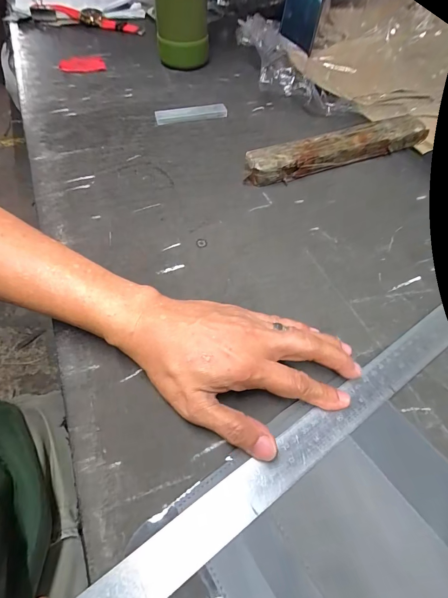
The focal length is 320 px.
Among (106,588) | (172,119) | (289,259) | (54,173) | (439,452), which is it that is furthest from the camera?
(172,119)

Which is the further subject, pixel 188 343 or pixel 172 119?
pixel 172 119

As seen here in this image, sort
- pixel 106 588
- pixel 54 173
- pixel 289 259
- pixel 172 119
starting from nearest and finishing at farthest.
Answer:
pixel 106 588 → pixel 289 259 → pixel 54 173 → pixel 172 119

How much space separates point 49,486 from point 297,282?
0.379m

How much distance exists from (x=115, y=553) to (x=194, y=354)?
0.131 meters

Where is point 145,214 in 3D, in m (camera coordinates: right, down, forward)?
(-0.093, -0.100, 0.371)

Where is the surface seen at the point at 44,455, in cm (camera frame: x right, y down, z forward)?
(-22.5, 19.7, 39.6)

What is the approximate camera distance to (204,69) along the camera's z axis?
612 mm

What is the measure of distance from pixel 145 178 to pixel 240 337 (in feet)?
0.916

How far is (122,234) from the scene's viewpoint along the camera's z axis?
1.147ft

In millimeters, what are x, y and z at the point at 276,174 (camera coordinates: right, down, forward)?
(67, -159, 401)

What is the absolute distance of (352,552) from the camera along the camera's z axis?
19.7 centimetres

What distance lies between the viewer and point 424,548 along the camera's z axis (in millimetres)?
198

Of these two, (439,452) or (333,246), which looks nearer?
(439,452)

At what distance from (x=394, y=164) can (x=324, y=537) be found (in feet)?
1.496

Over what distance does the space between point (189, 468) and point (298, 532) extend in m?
0.081

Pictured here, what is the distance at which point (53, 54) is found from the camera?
61.5cm

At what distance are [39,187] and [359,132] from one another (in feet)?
1.397

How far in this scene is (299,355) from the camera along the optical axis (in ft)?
0.787

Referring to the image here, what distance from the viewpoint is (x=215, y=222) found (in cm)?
36.5

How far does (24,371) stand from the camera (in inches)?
45.92

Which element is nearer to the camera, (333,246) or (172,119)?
(333,246)

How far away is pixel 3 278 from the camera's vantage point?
0.237 meters
